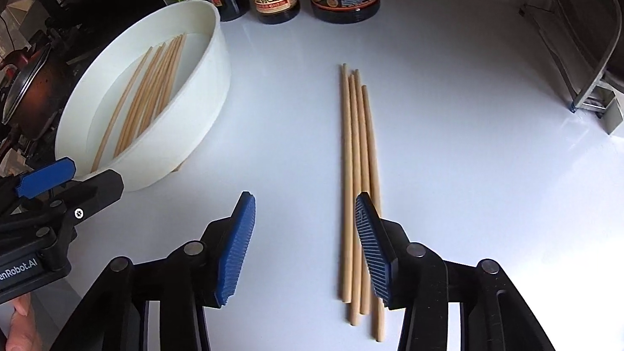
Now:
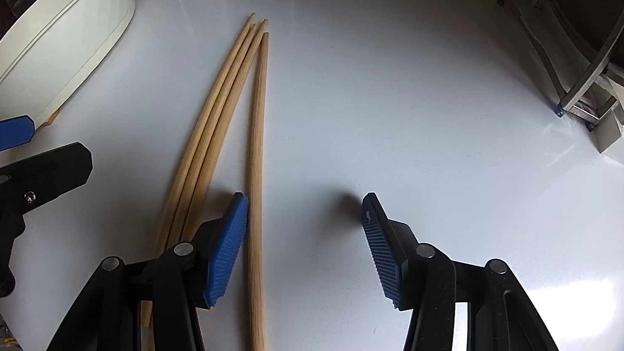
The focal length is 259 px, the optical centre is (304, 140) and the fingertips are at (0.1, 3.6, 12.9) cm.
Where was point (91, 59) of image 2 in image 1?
[214, 112]
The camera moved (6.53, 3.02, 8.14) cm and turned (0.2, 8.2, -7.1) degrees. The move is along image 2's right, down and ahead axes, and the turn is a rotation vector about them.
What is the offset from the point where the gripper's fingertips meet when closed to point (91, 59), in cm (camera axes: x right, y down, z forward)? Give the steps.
Same point in image 1: (214, 112)
Lens distortion: too large to triangulate
Depth ≈ 16.5 cm
Right of the camera ≈ -19.4 cm
Down from the camera ≈ -7.3 cm
From the fingertips = (right, down, depth) - fingertips = (-19.4, -7.3, 16.5) - (0.1, 3.6, 12.9) = (-19.5, -10.9, 3.6) cm
If I closed now, would that point be between the fingertips? no
